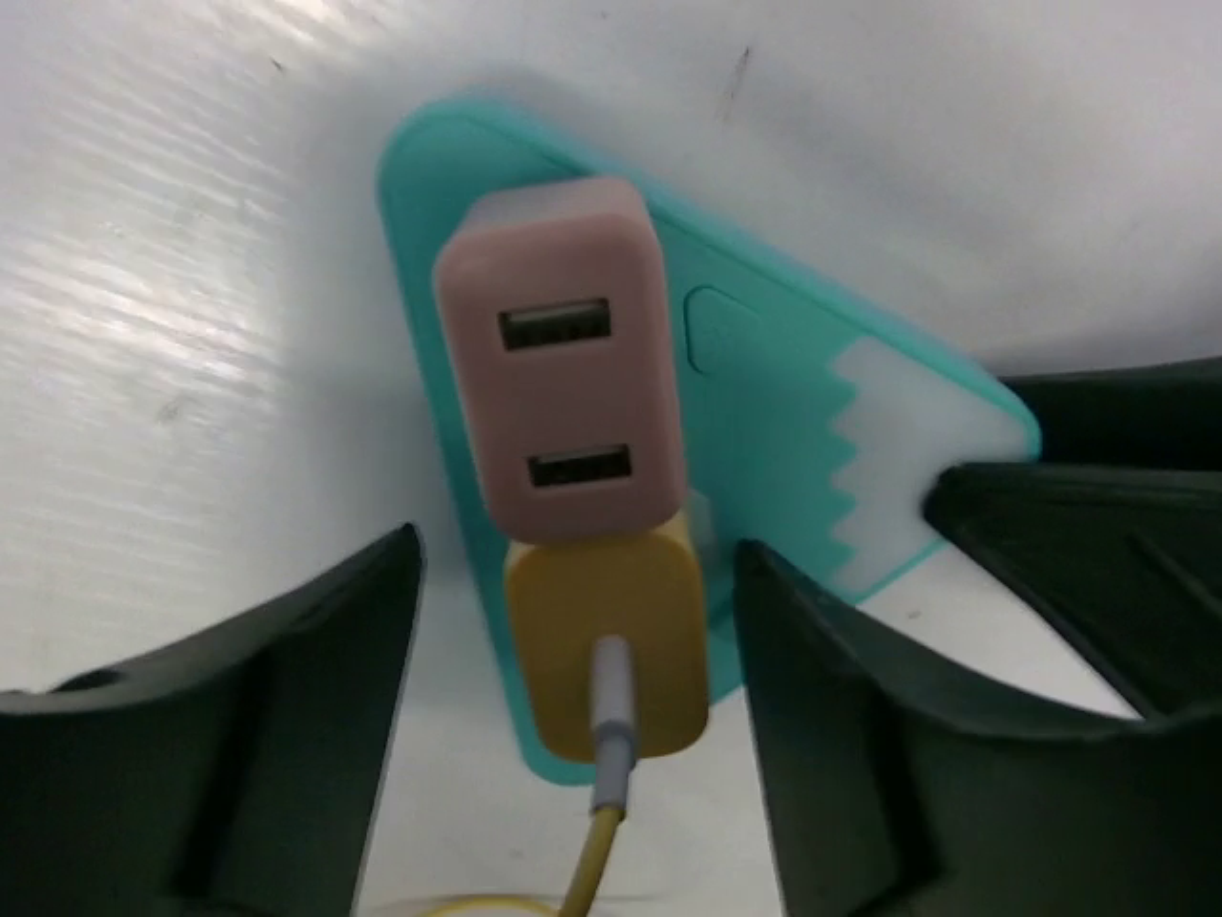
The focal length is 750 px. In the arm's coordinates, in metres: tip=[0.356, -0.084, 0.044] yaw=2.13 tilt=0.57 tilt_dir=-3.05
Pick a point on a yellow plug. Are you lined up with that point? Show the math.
Yellow plug: at (608, 660)
Going straight down, the gripper lands at: (578, 552)
Gap right in the image ≈ -0.004 m
Gap up in the image ≈ 0.001 m
Image right, in the arm's axes = (cos(yaw), sin(yaw)) = (cos(2.13), sin(2.13)) = (-0.531, 0.848)
Image up, in the arm's axes = (-sin(yaw), cos(yaw)) = (-0.848, -0.531)
Move = gap right × image right + gap up × image up = -0.004 × (-0.531, 0.848) + 0.001 × (-0.848, -0.531) = (0.001, -0.004) m
Target = tip + move = (0.356, -0.084) + (0.001, -0.004) = (0.357, -0.088) m
Length of the move = √(0.001² + (-0.004)²) = 0.004 m
Lined up (within 0.02 m)? 0.004 < 0.02, so yes
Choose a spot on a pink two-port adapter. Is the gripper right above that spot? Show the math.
Pink two-port adapter: at (560, 392)
Going straight down, the gripper lands at: (578, 552)
Gap right in the image ≈ -0.011 m
Gap up in the image ≈ 0.043 m
Image right, in the arm's axes = (cos(yaw), sin(yaw)) = (cos(2.13), sin(2.13)) = (-0.531, 0.848)
Image up, in the arm's axes = (-sin(yaw), cos(yaw)) = (-0.848, -0.531)
Move = gap right × image right + gap up × image up = -0.011 × (-0.531, 0.848) + 0.043 × (-0.848, -0.531) = (-0.031, -0.032) m
Target = tip + move = (0.356, -0.084) + (-0.031, -0.032) = (0.325, -0.116) m
Length of the move = √((-0.031)² + (-0.032)²) = 0.045 m
Lined up (within 0.02 m)? 0.045 ≥ 0.02, so no
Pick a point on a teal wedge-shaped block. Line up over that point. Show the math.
Teal wedge-shaped block: at (802, 421)
Going straight down, the gripper lands at: (578, 552)
Gap right in the image ≈ 0.040 m
Gap up in the image ≈ 0.028 m
Image right, in the arm's axes = (cos(yaw), sin(yaw)) = (cos(2.13), sin(2.13)) = (-0.531, 0.848)
Image up, in the arm's axes = (-sin(yaw), cos(yaw)) = (-0.848, -0.531)
Move = gap right × image right + gap up × image up = 0.040 × (-0.531, 0.848) + 0.028 × (-0.848, -0.531) = (-0.045, 0.019) m
Target = tip + move = (0.356, -0.084) + (-0.045, 0.019) = (0.311, -0.065) m
Length of the move = √((-0.045)² + 0.019²) = 0.049 m
Lined up before the move (within 0.02 m)? 0.049 ≥ 0.02, so no
